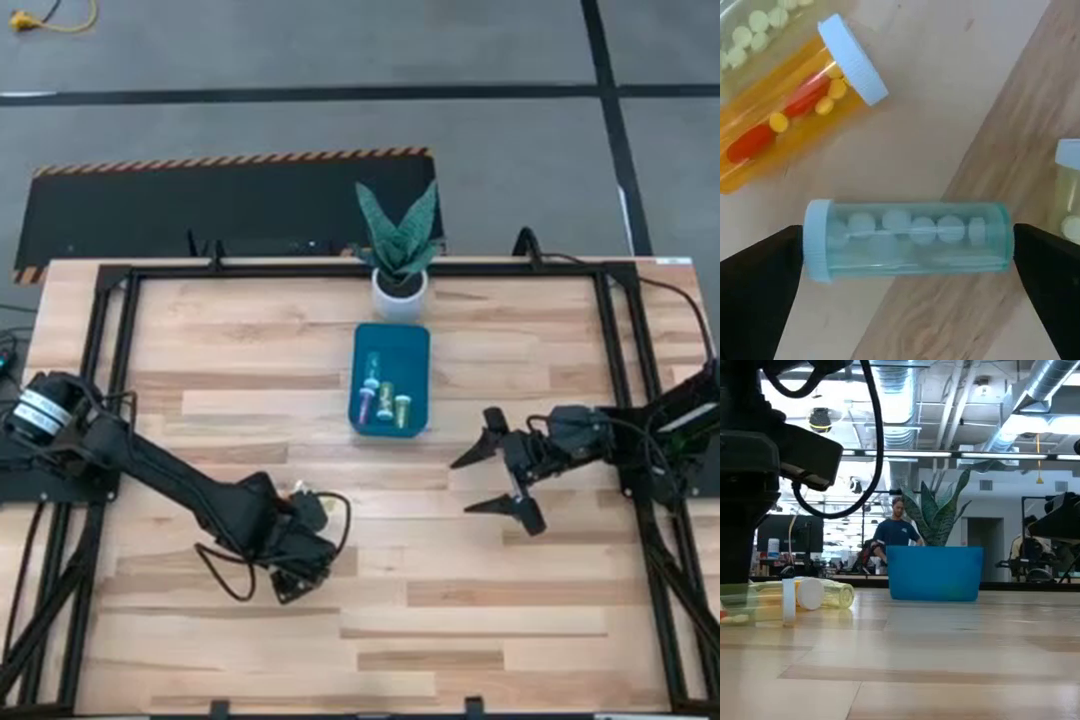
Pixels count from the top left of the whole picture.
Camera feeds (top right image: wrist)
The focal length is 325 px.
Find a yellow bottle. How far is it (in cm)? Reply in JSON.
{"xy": [723, 45], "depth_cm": 9.3}
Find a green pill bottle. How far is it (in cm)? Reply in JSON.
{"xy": [907, 238], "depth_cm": 9.8}
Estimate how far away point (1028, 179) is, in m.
0.113
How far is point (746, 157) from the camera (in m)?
0.101
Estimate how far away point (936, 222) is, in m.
0.099
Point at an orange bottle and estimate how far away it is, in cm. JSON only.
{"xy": [781, 108], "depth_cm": 10.1}
